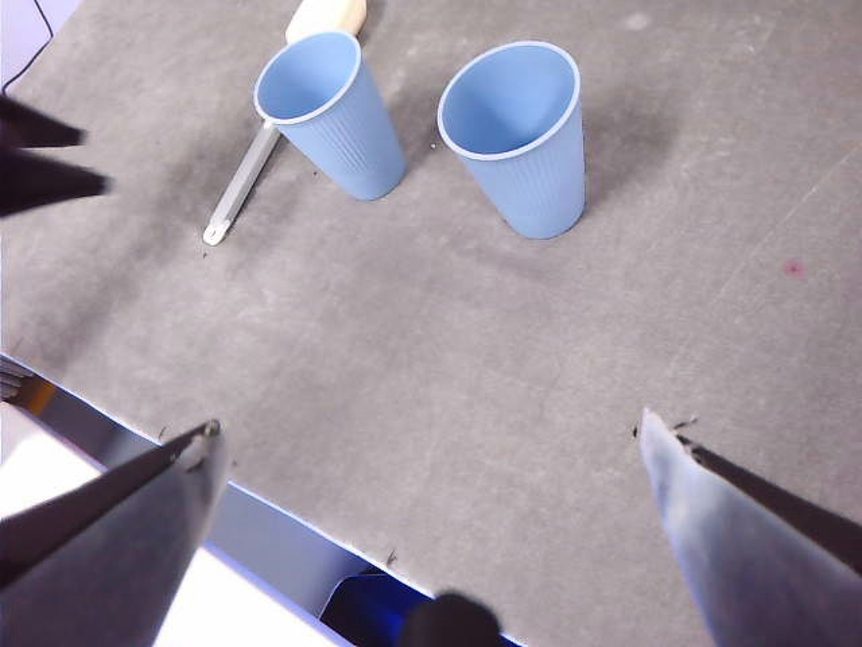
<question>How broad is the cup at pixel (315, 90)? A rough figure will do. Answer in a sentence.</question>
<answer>I'd estimate 7 centimetres.</answer>
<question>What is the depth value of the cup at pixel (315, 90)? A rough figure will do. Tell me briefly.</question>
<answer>Approximately 46 centimetres.</answer>
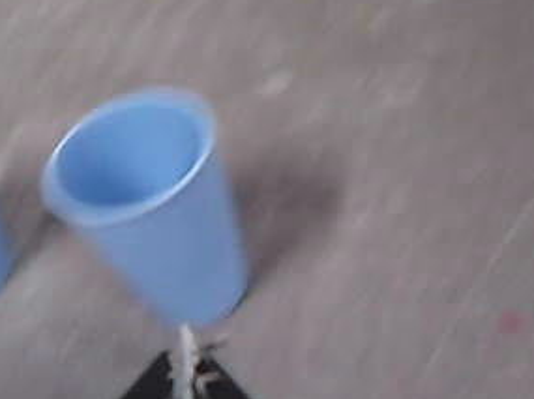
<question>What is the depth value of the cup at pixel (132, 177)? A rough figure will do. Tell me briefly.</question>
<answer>Approximately 44 centimetres.</answer>
